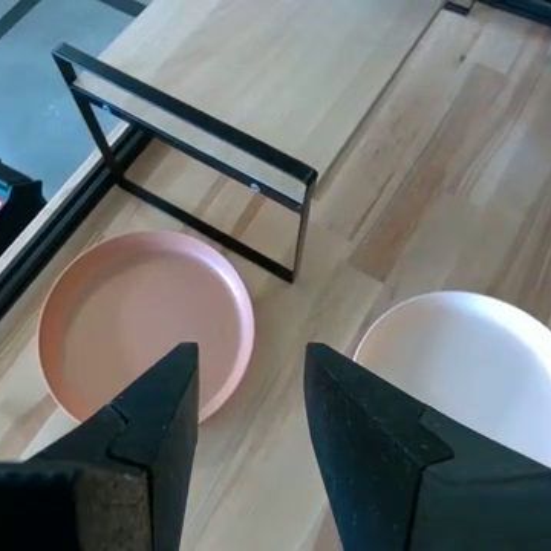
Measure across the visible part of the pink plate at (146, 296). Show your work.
True span ≈ 18.6 cm
Edge pixels: (40, 326), (253, 326)
Apparent span = 253 - 40 = 213 px
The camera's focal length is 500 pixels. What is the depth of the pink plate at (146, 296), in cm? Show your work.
Depth = focal length × true span / apparent span = 500 × 18.6 / 213 = 43.7 cm
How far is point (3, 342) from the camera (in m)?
0.446
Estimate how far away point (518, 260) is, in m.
0.445
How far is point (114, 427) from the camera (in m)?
0.066
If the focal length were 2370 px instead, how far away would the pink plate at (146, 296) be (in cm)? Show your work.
Depth = focal length × true span / apparent span = 2370 × 18.6 / 213 = 207.0 cm
